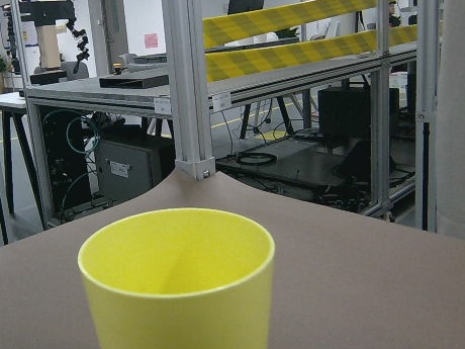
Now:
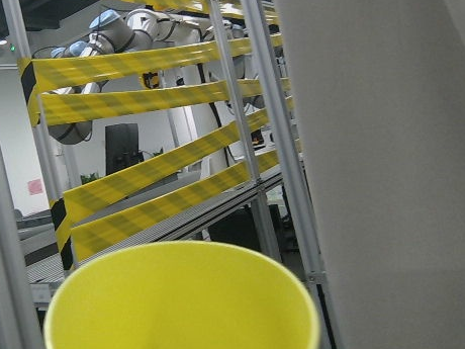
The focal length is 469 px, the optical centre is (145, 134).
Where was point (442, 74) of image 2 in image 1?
out of view
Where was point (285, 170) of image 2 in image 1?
[422, 9]
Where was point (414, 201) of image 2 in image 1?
out of view
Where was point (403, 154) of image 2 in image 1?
out of view
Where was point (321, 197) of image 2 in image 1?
[452, 36]
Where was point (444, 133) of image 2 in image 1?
out of view
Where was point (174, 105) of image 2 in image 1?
out of view
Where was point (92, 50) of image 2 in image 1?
out of view
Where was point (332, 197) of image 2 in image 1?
[463, 38]
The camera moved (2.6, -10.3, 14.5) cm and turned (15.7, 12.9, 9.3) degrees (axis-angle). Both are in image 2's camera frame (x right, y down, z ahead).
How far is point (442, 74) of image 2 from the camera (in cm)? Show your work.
Match in image 1: out of view, so can't triangulate
Depth by eye ≈ 69.5 cm
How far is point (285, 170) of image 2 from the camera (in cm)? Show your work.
Match in image 1: (422, 9)
Lens distortion: small
With the camera's turn undone = (422, 9) rotated by (-15.7, -12.9, -9.3) degrees = (276, 116)
Shift in y = 116 - 170 = -54 px
Pixels from centre = 116 - 134 = -18 px
Depth = (focal length * move down - pixels from centre * move ahead) / shift = (469 * (-10.3) - (-18) * 14.5) / (-54) = (-4830.7 - (-261)) / (-54) = -4569.7 / (-54) = 84.6 cm
